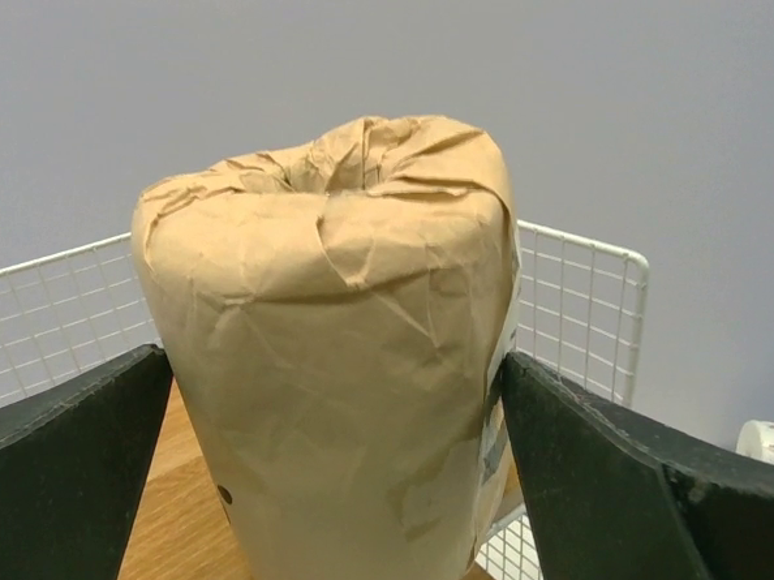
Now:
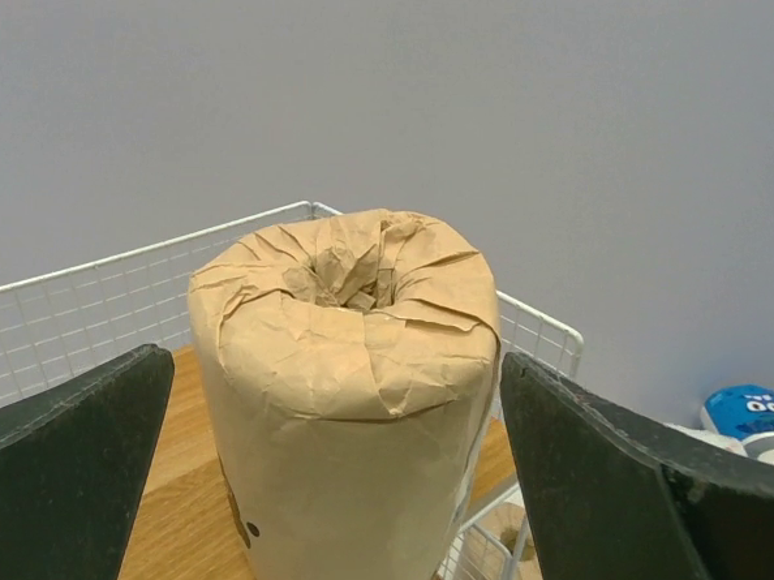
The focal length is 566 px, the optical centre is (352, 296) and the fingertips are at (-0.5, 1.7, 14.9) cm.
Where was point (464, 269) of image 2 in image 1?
[464, 150]
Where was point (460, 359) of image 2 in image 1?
[446, 216]
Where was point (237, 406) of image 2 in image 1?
[169, 311]
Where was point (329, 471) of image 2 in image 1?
[288, 386]
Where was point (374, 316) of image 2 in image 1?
[342, 197]
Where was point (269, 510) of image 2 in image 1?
[231, 459]
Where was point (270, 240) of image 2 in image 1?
[241, 162]
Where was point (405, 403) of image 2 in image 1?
[368, 269]
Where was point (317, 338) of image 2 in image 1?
[262, 218]
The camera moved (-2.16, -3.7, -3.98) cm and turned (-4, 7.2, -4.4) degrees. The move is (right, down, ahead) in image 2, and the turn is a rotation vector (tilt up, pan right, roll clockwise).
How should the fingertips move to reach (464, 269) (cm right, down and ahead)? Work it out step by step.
Match in image 1: (464, 150)
Lens distortion: small
With the camera's turn undone = (464, 150) rotated by (4, -7.2, 4.4) degrees = (405, 116)
Parallax in y = 116 - 269 = -153 px
Pixels from centre = 116 - 296 = -180 px
Depth = (focal length * move down - pixels from centre * move ahead) / parallax = (566 * (-3.7) - (-180) * (-3.98)) / (-153) = (-2094.2 - 716.4) / (-153) = -2810.6 / (-153) = 18.4 cm
Right of the camera = (x - centre x) * depth / focal length = (464 - 352) * 18.4 / 566 = 3.6 cm
Down from the camera = (y - centre y) * depth / focal length = (269 - 296) * 18.4 / 566 = -0.9 cm
From the fingertips = (right, down, depth) - fingertips = (3.6, -0.9, 18.4) - (-0.5, 1.7, 14.9) = (4.1, -2.6, 3.5) cm
Would the fingertips close on that exact spot? no
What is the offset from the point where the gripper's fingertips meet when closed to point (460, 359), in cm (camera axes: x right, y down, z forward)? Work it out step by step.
Match in image 1: (446, 216)
Lens distortion: small
With the camera's turn undone = (446, 216) rotated by (4, -7.2, 4.4) degrees = (382, 181)
Parallax in y = 181 - 359 = -178 px
Pixels from centre = 181 - 296 = -115 px
Depth = (focal length * move down - pixels from centre * move ahead) / parallax = (566 * (-3.7) - (-115) * (-3.98)) / (-178) = (-2094.2 - 457.7) / (-178) = -2551.9 / (-178) = 14.3 cm
Right of the camera = (x - centre x) * depth / focal length = (460 - 352) * 14.3 / 566 = 2.7 cm
Down from the camera = (y - centre y) * depth / focal length = (359 - 296) * 14.3 / 566 = 1.6 cm
From the fingertips = (right, down, depth) - fingertips = (2.7, 1.6, 14.3) - (-0.5, 1.7, 14.9) = (3.2, -0.1, -0.6) cm
Would the fingertips close on that exact spot? maybe
